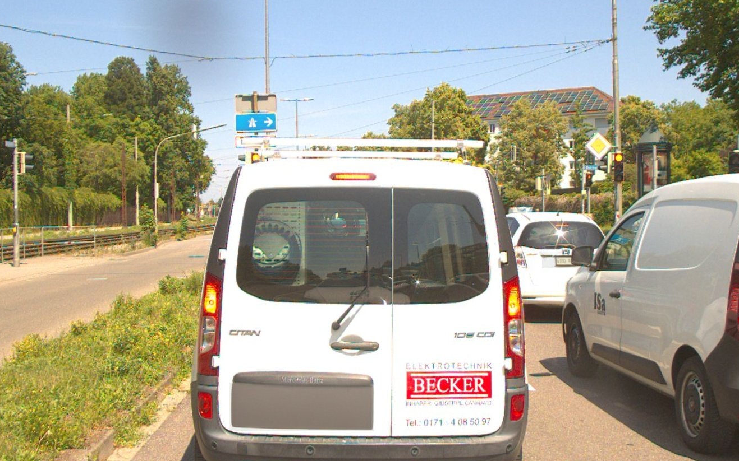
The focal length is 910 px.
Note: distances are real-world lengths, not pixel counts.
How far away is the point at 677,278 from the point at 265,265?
10.5ft

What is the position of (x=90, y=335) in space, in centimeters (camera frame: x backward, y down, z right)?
(-954, 106, -295)

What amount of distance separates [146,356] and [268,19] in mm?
21885

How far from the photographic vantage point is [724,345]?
227 inches

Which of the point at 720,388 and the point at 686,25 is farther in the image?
the point at 686,25

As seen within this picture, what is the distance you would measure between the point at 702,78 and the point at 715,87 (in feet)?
2.98

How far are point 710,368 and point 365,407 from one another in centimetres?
270

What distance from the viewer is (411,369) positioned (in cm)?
442

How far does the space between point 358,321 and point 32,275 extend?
816 inches

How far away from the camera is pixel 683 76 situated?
45299 mm

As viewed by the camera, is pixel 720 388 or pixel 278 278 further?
pixel 720 388

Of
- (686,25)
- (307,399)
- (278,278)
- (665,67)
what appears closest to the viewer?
(307,399)

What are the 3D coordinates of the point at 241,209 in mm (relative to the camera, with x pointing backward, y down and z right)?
(-4465, -100, -635)

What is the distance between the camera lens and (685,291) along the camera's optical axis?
6238 mm

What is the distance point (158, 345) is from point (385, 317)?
14.3 ft

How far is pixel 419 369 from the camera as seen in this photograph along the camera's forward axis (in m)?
4.39

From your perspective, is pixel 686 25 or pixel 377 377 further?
pixel 686 25

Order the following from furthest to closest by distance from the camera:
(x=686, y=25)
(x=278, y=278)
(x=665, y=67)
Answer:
1. (x=665, y=67)
2. (x=686, y=25)
3. (x=278, y=278)

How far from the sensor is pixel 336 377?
14.3ft

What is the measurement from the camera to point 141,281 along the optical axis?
20521 mm

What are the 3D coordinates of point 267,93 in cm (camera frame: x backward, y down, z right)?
(-2841, -412, -320)

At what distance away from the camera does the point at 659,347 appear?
6.69 meters

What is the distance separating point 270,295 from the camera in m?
4.45
